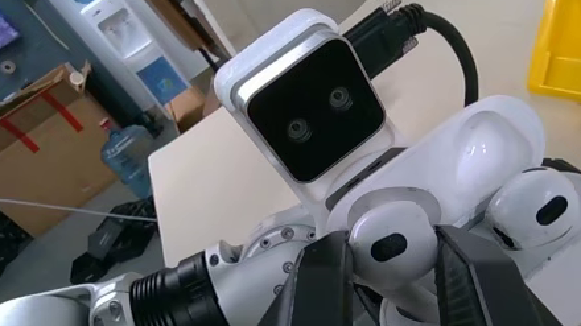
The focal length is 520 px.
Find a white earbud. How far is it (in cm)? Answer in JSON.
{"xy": [534, 210], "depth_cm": 12.6}
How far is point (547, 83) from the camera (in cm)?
34.8
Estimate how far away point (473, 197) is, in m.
0.128
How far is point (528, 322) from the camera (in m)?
0.068
